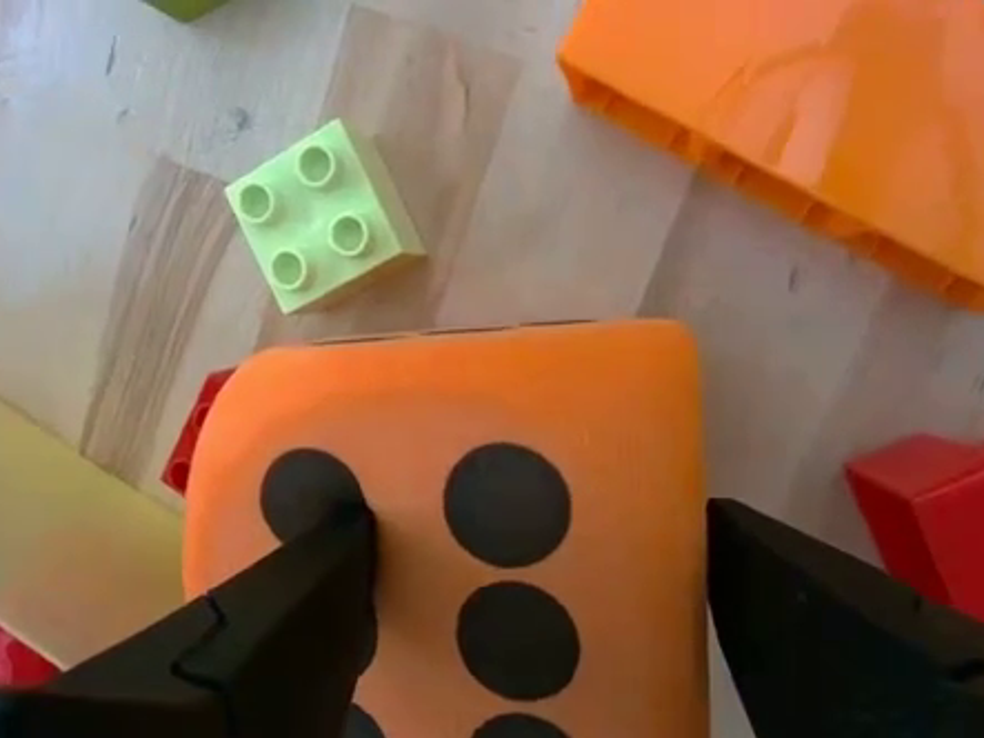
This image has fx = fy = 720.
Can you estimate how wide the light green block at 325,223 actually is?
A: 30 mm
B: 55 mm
A
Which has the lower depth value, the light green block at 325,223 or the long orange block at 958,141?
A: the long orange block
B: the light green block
A
